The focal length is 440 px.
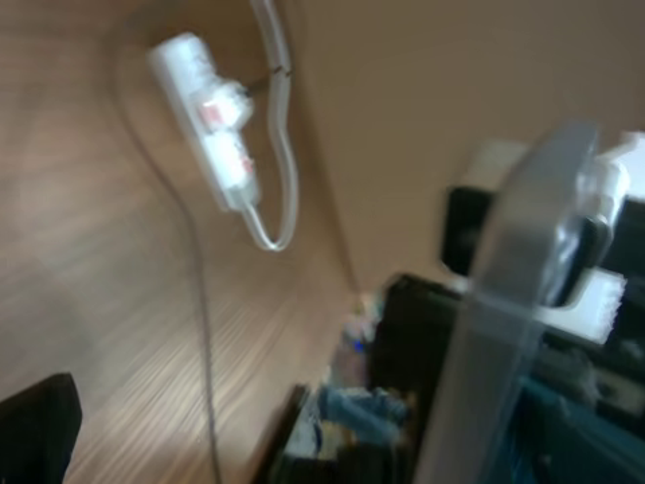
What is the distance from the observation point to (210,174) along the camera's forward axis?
0.511m

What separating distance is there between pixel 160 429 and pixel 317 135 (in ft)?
2.120

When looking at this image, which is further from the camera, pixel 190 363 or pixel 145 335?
pixel 190 363

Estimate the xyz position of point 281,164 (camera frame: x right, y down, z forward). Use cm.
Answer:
(-6.7, -12.5, 70.3)

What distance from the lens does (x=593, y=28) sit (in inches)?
28.38

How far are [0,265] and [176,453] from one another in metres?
0.232

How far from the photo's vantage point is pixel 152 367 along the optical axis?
38.2 centimetres

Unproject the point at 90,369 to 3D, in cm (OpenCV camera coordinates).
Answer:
(-17.9, 9.8, 32.3)

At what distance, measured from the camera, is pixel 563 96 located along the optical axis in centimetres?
76.5

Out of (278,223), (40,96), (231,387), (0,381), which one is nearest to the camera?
(0,381)

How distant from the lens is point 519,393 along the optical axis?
0.301 feet

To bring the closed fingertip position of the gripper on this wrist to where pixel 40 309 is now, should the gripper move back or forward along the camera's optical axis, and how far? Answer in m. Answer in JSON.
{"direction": "forward", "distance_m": 0.197}

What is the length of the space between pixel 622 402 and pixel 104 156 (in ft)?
1.251

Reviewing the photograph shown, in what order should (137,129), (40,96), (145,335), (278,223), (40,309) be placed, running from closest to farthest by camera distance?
1. (40,309)
2. (40,96)
3. (145,335)
4. (137,129)
5. (278,223)

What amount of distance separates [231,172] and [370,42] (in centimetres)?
43.4

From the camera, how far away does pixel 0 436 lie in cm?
6.7

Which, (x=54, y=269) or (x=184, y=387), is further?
(x=184, y=387)

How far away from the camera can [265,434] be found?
1.788 ft

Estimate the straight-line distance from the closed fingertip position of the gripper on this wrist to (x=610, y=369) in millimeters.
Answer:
120

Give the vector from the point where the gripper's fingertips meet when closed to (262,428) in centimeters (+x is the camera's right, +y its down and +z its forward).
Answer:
(-6.9, 19.9, 44.5)

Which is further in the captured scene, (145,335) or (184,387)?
(184,387)

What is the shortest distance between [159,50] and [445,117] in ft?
1.763

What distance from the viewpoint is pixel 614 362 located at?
0.153 m

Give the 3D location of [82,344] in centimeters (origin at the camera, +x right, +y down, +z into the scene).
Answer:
(-18.2, 7.8, 31.9)

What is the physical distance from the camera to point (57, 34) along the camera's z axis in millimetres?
337

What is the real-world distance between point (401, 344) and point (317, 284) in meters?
0.609

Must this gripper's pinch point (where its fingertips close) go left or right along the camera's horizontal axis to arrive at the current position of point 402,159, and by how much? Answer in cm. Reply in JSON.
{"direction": "right", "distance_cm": 16.1}
